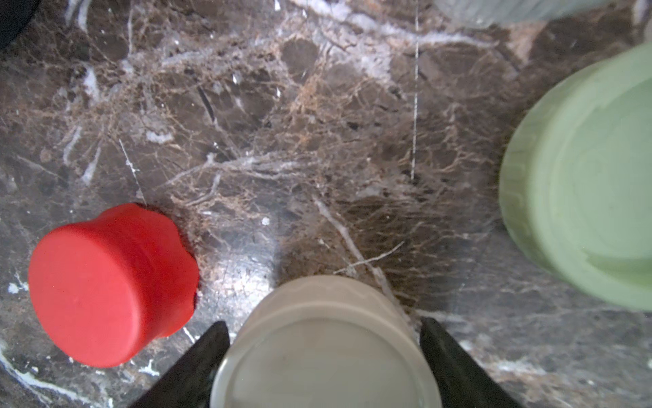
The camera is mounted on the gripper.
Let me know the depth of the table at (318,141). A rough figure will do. Roughly 10 centimetres
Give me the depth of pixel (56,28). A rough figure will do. Roughly 12 centimetres
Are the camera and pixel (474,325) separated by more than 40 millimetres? Yes
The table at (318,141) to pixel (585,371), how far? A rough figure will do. Roughly 14 centimetres
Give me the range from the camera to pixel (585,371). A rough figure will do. Roughly 10 centimetres
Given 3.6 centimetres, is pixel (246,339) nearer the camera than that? No
